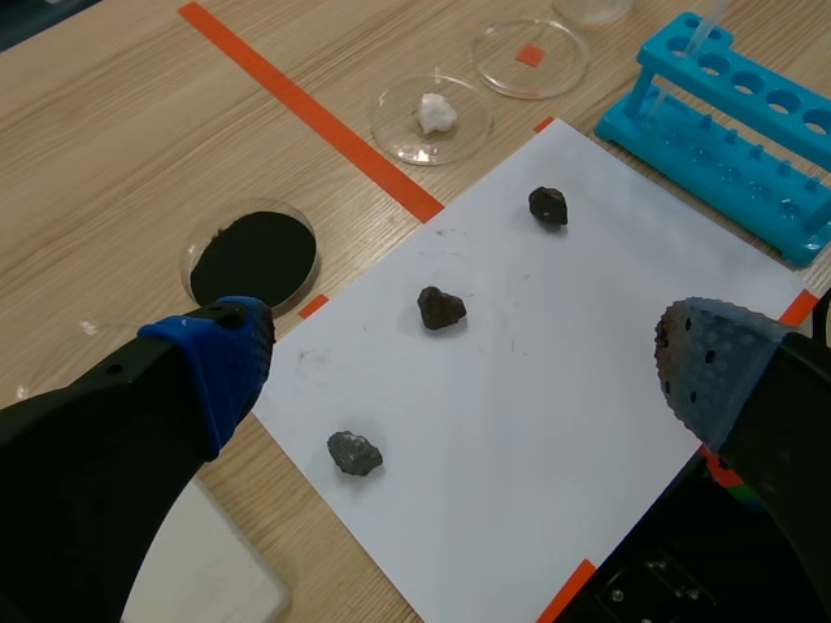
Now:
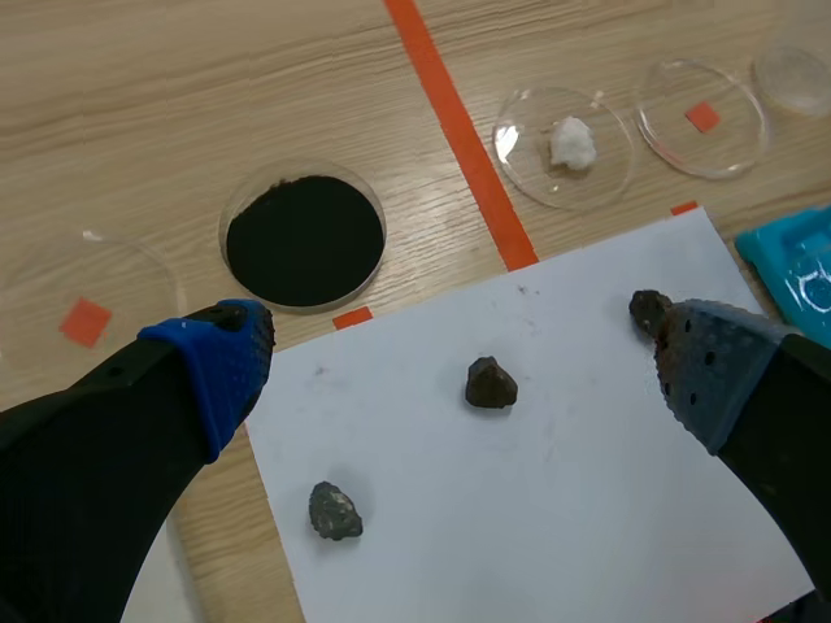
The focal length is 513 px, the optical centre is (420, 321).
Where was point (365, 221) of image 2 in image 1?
[295, 233]
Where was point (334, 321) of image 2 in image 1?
[299, 314]
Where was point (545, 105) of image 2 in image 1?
[404, 96]
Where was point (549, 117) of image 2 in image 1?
[410, 103]
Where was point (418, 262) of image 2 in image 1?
[349, 246]
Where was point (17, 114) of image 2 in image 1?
out of view
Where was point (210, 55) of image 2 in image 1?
[129, 164]
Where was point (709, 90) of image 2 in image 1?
[527, 35]
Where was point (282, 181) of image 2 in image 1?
[219, 230]
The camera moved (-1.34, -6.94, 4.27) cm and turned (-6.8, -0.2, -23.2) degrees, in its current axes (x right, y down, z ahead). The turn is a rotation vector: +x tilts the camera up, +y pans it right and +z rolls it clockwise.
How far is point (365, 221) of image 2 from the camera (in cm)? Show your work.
Match in image 1: (295, 233)
Lens distortion: small
Without the rotation = (295, 233) rotated by (6.8, 0.2, 23.2) degrees = (351, 127)
Shift in y = 127 - 221 = -94 px
Pixels from centre = 127 - 321 = -194 px
Depth = (focal length · move down - pixels from centre · move ahead) / shift = (513 · (-6.94) - (-194) · 4.27) / (-94) = (-3560.22 - (-828.38)) / (-94) = -2731.84 / (-94) = 29.1 cm
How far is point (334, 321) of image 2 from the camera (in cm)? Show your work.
Match in image 1: (299, 314)
Lens distortion: small
Without the rotation = (299, 314) rotated by (6.8, 0.2, 23.2) degrees = (324, 207)
Shift in y = 207 - 321 = -114 px
Pixels from centre = 207 - 321 = -114 px
Depth = (focal length · move down - pixels from centre · move ahead) / shift = (513 · (-6.94) - (-114) · 4.27) / (-114) = (-3560.22 - (-486.78)) / (-114) = -3073.44 / (-114) = 27.0 cm
